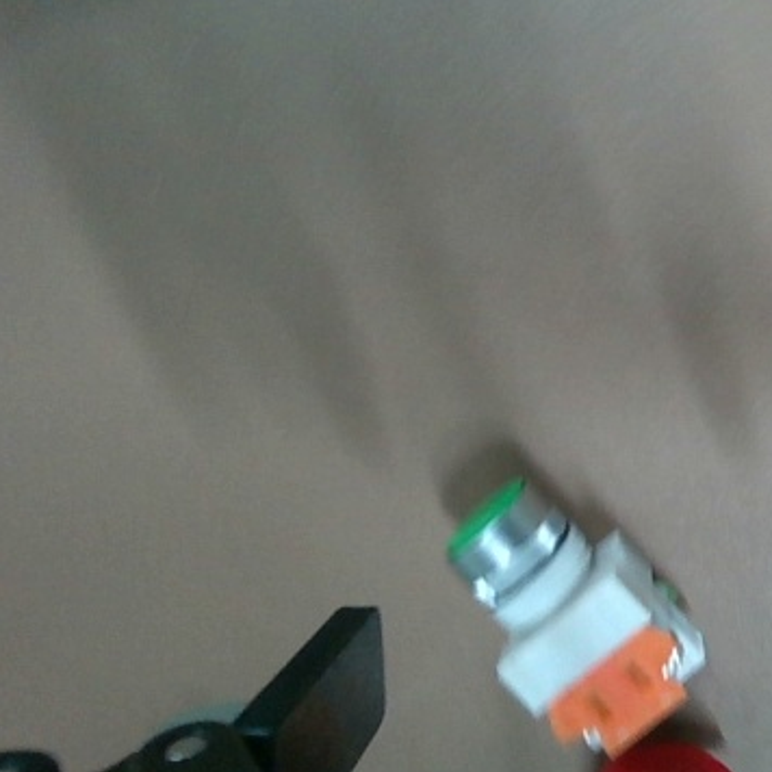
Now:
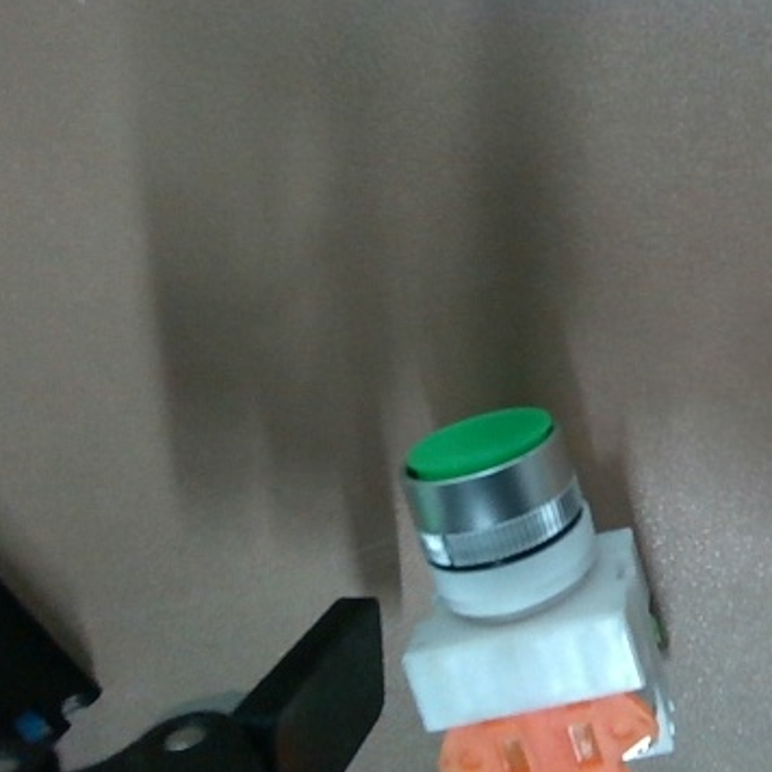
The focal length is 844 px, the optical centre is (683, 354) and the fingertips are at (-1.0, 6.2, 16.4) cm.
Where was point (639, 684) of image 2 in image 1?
[648, 618]
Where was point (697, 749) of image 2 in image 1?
[729, 659]
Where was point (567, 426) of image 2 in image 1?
[541, 485]
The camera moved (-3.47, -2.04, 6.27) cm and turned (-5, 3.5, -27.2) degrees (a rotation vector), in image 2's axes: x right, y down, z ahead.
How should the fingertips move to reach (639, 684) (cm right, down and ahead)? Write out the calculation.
In image 1: (648, 618)
Lens distortion: small
Without the rotation = (648, 618) rotated by (5, -3.5, 27.2) degrees = (501, 487)
Shift in y = 487 − 684 = -197 px
Pixels from centre = 487 − 354 = 133 px
Depth = (focal length × move down − pixels from centre × move ahead) ÷ shift = (844 × (-2.04) − 133 × 6.27) ÷ (-197) = (-1721.76 − 833.91) ÷ (-197) = -2555.67 ÷ (-197) = 13.0 cm
Right of the camera = (x − centre x) × depth ÷ focal length = (639 − 683) × 13.0 ÷ 844 = -0.7 cm
Down from the camera = (y − centre y) × depth ÷ focal length = (684 − 354) × 13.0 ÷ 844 = 5.1 cm
From the fingertips = (right, down, depth) − fingertips = (-0.7, 5.1, 13.0) − (-1.0, 6.2, 16.4) = (0.3, -1.1, -3.4) cm
Between the fingers? maybe
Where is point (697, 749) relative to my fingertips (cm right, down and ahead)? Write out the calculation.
In image 1: (729, 659)
Lens distortion: small
Without the rotation = (729, 659) rotated by (5, -3.5, 27.2) degrees = (555, 557)
Shift in y = 557 − 749 = -192 px
Pixels from centre = 557 − 354 = 203 px
Depth = (focal length × move down − pixels from centre × move ahead) ÷ shift = (844 × (-2.04) − 203 × 6.27) ÷ (-192) = (-1721.76 − 1272.81) ÷ (-192) = -2994.57 ÷ (-192) = 15.6 cm
Right of the camera = (x − centre x) × depth ÷ focal length = (697 − 683) × 15.6 ÷ 844 = 0.3 cm
Down from the camera = (y − centre y) × depth ÷ focal length = (749 − 354) × 15.6 ÷ 844 = 7.3 cm
From the fingertips = (right, down, depth) − fingertips = (0.3, 7.3, 15.6) − (-1.0, 6.2, 16.4) = (1.3, 1.1, -0.8) cm
Between the fingers? maybe
